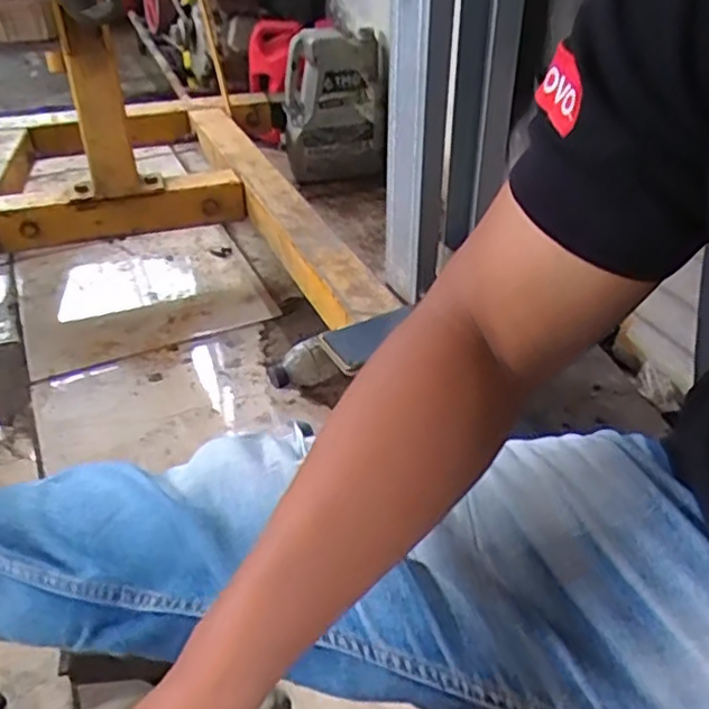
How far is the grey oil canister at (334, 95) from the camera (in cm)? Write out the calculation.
Opposite edges: (335, 27), (334, 180)
True size: about 31.8 cm
Size in pixels = sqrt((335 - 334)^2 + (180 - 27)^2) = 153 px
Focal length: about 710 px
Depth = focal length * true size / size in pixels = 710 * 31.8 / 153 = 147.6 cm
